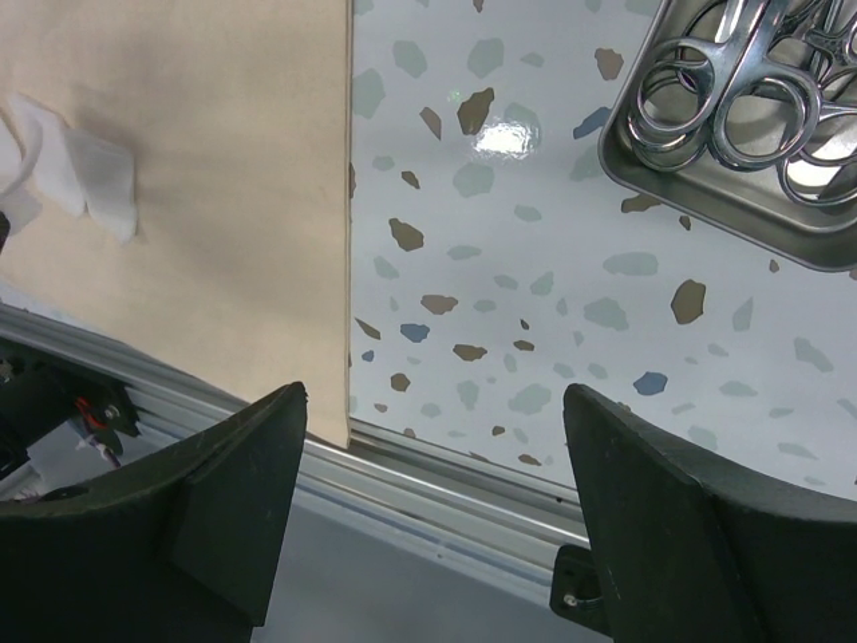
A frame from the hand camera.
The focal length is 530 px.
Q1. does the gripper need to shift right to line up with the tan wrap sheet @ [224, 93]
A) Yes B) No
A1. B

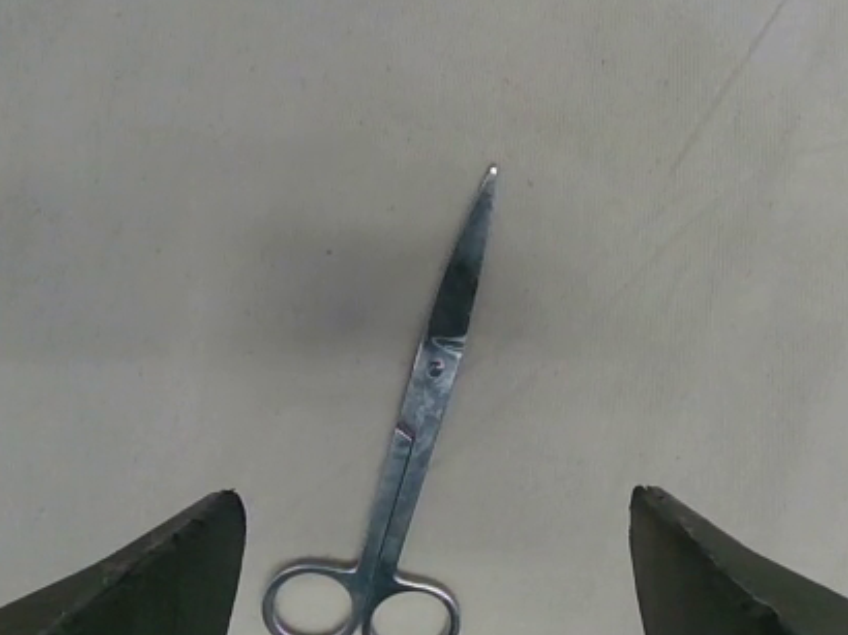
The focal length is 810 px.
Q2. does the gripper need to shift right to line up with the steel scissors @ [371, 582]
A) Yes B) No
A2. B

